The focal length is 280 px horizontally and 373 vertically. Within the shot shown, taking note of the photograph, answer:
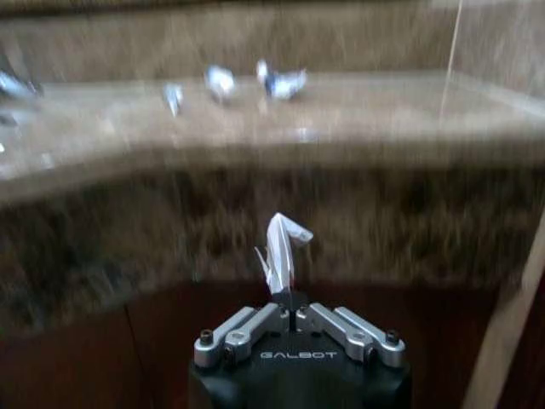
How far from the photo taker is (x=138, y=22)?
0.657 meters

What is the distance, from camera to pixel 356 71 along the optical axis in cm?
65.2

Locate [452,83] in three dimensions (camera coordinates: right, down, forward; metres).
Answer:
(0.377, -0.200, 0.580)

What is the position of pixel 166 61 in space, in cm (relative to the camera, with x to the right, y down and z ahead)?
(-26.4, -27.4, 68.1)

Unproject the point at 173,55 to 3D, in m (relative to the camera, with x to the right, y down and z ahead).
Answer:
(-0.246, -0.283, 0.675)

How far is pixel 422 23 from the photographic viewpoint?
1.997ft

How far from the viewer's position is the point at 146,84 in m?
0.703

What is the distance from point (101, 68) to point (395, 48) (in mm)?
718

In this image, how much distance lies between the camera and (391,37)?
624 millimetres

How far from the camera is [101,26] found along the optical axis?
667 millimetres

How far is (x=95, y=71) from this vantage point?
70.3cm

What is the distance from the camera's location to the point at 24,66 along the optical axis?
713 millimetres

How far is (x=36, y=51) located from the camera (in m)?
0.698
